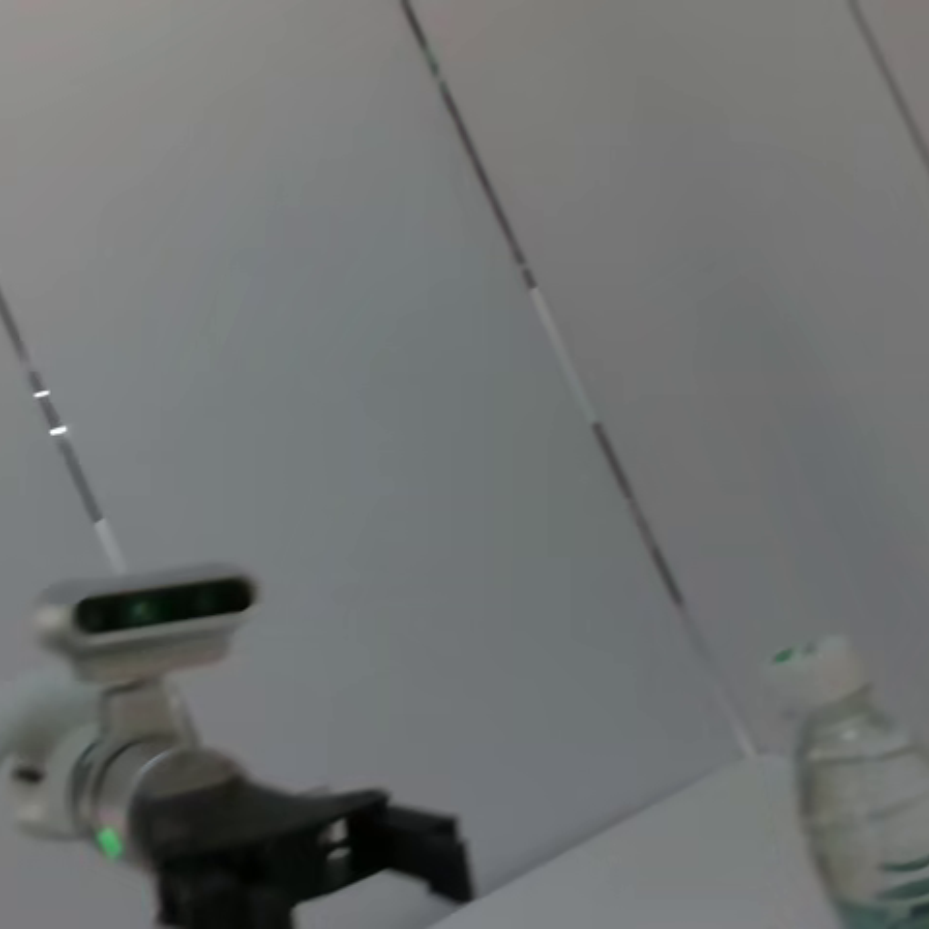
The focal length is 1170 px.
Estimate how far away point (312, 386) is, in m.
0.91
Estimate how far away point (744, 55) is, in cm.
69.3
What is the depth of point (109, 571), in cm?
86.4
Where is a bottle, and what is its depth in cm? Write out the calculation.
Position in the image: (873, 794)
Edge pixels: (807, 843), (924, 751)
Span in pixels = √((924 − 807)² + (843 − 751)²) = 149 px
True span ≈ 5.7 cm
Distance = focal length × true span / span in pixels = 1170 × 5.7 / 149 = 44.8 cm
